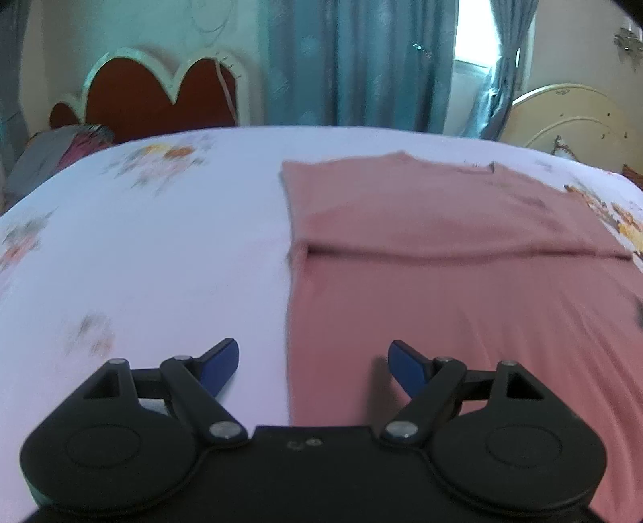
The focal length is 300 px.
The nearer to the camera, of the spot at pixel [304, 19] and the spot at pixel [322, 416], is the spot at pixel [322, 416].
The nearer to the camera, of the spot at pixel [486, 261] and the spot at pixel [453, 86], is the spot at pixel [486, 261].
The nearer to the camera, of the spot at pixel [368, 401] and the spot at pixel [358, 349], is the spot at pixel [368, 401].
